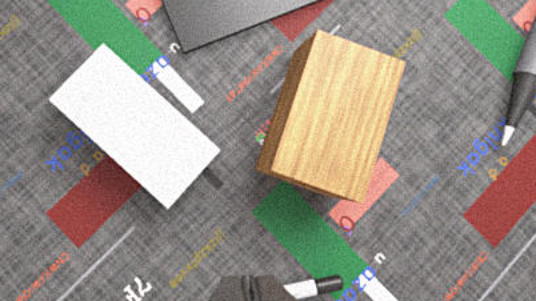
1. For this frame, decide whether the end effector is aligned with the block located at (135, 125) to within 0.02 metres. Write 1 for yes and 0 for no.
0
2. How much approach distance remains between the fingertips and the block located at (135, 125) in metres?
I'd say 0.120 metres.
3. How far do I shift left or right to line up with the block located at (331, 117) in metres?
From here, 0.047 metres right.
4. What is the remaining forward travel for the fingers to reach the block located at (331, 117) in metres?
Around 0.111 metres forward.
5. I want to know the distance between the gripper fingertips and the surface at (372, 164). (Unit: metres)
About 0.127 metres from the surface at (372, 164).
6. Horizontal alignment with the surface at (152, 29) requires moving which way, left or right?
left
